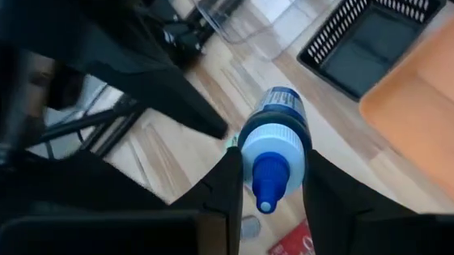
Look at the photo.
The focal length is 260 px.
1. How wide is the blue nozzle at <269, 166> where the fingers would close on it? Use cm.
1.2 centimetres
